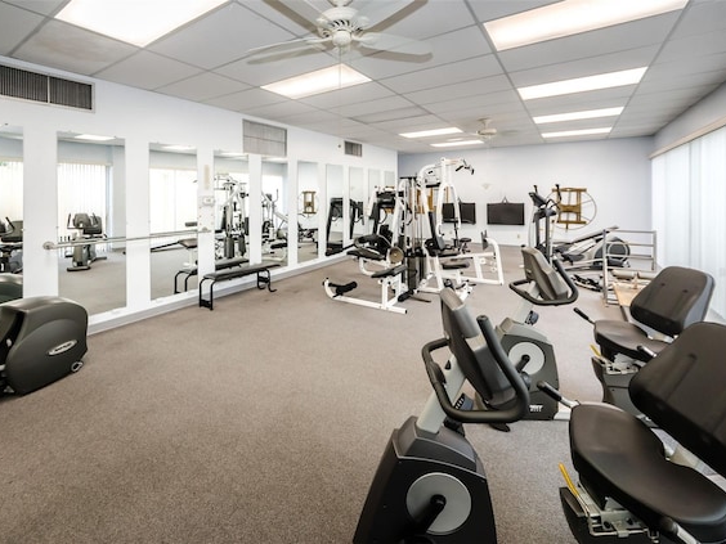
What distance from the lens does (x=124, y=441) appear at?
2.19 m

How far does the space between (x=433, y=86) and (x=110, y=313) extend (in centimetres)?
457

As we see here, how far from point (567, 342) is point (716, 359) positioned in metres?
2.67

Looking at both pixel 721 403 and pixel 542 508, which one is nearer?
pixel 721 403

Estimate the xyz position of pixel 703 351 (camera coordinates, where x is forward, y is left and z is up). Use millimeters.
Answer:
(1390, -1214, -285)

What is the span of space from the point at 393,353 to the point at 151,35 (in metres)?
3.39

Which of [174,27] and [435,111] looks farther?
[435,111]

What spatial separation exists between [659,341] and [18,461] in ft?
12.5

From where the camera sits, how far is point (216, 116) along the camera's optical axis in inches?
210

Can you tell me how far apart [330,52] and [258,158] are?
3.01m

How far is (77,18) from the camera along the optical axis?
2.70m

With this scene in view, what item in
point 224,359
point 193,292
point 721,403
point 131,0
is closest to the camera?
point 721,403

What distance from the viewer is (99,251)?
7558 millimetres

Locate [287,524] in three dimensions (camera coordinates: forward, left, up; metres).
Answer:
(1.65, 0.33, -1.11)

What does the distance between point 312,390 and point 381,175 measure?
801 centimetres

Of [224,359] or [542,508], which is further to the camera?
[224,359]

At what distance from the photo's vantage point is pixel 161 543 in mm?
1541

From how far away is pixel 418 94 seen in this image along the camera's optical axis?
4.85m

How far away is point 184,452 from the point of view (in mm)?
2111

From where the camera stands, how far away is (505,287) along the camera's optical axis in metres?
6.22

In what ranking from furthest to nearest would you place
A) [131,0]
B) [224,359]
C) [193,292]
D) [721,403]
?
[193,292] → [224,359] → [131,0] → [721,403]

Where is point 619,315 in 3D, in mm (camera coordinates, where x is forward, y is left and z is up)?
(4664, -3091, -528)

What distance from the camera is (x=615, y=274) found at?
5.13 m
